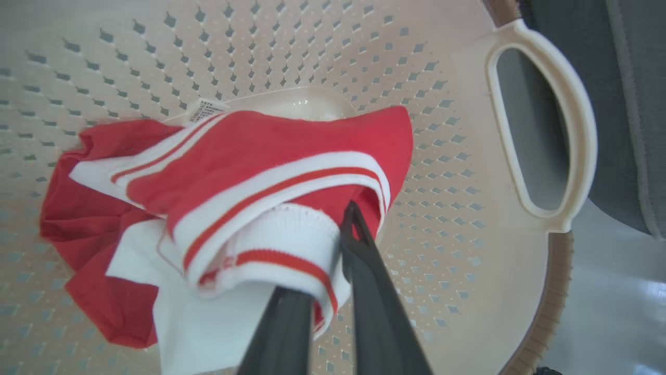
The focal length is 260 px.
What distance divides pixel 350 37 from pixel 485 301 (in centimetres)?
19.8

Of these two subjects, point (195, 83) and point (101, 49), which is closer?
point (101, 49)

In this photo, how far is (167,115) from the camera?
190 millimetres

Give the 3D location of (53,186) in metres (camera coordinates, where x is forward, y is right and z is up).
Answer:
(0.154, -0.183, 0.009)

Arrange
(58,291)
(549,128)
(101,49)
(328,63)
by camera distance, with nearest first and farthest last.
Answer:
(101,49) < (58,291) < (328,63) < (549,128)

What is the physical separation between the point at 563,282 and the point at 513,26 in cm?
13.8

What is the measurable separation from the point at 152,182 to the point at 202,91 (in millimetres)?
87

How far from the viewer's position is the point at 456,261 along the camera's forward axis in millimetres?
179

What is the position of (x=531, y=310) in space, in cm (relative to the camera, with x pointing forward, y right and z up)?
(13.4, 10.7, -6.0)

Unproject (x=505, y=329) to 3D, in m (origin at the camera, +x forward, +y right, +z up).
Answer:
(0.134, 0.093, -0.070)

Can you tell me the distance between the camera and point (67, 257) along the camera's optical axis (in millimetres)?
155

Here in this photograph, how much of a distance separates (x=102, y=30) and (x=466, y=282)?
0.792 ft

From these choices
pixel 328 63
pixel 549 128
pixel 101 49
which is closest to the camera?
pixel 101 49

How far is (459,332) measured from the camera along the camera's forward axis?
14.4cm

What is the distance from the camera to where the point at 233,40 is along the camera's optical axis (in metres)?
0.16

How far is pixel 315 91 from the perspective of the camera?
0.23m

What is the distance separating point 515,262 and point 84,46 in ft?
0.84

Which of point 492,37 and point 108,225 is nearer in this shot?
point 492,37

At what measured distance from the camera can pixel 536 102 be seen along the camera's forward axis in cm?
34.0

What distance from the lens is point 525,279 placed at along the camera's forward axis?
0.14 m

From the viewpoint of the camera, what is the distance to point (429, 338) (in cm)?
14.8

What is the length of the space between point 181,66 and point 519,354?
0.824 feet
